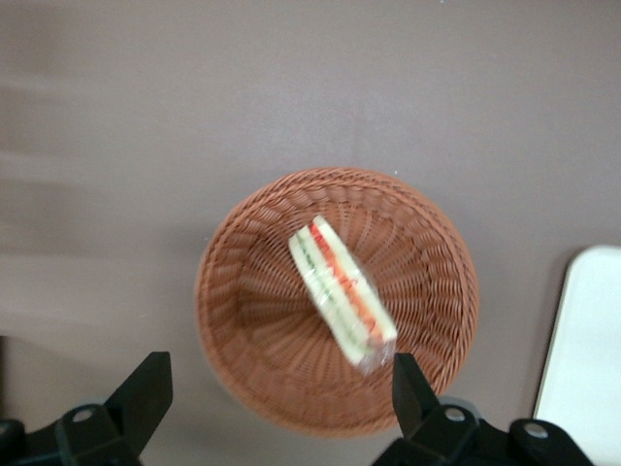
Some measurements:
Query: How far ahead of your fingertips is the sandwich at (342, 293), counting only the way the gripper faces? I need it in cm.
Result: 17.7 cm
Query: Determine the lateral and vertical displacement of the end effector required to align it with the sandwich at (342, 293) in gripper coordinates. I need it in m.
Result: Right: 0.039 m; down: 0.028 m
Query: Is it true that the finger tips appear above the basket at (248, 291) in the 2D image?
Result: No
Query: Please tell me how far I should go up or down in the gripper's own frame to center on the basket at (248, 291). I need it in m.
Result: Down: 0.054 m
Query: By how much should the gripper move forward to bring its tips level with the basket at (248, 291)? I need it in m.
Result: 0.264 m
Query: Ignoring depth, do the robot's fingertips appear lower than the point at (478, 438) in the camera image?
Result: No
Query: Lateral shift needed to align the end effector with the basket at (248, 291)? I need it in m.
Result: Left: 0.060 m
